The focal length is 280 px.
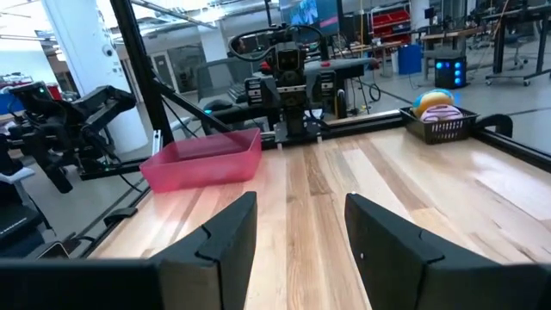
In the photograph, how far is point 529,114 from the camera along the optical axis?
2.964m

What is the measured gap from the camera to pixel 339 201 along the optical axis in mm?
460

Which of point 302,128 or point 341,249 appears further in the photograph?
point 302,128

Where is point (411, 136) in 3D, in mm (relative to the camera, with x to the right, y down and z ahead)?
(322, -47, 666)

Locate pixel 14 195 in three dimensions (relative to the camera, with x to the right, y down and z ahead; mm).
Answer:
(-1315, 194, 1394)

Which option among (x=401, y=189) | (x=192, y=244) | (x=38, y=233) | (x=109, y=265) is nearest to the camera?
(x=109, y=265)

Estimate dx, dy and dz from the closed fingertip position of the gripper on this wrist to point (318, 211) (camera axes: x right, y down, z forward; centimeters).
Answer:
(5.7, 6.8, 33.2)

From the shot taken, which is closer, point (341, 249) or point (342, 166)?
point (341, 249)

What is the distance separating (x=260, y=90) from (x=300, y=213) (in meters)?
0.268

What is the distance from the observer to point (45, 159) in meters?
0.628

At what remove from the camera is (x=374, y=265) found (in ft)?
0.265

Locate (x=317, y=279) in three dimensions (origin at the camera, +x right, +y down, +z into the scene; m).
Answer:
(0.047, 0.139, 0.315)

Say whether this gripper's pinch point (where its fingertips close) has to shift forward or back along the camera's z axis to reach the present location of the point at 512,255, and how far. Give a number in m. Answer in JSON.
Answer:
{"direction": "forward", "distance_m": 0.185}

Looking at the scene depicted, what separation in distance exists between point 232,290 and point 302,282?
0.268 metres

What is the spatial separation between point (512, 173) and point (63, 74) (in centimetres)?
541.9

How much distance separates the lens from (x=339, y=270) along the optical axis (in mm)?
320

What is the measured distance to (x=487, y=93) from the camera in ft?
12.748

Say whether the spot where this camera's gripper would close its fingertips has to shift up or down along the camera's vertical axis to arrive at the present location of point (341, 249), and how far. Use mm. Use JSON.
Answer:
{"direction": "down", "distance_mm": 99}

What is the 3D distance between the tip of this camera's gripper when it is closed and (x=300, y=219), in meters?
0.334

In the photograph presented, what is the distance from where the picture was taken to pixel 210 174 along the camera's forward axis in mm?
600

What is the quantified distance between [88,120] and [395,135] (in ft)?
2.740

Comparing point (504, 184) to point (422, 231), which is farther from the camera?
point (504, 184)

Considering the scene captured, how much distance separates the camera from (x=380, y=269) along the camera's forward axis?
77 mm

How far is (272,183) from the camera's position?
1.856ft

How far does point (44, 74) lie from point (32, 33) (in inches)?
22.49

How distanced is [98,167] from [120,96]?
0.257m

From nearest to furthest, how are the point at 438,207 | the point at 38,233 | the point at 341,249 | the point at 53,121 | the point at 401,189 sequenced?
the point at 341,249 < the point at 438,207 < the point at 401,189 < the point at 53,121 < the point at 38,233
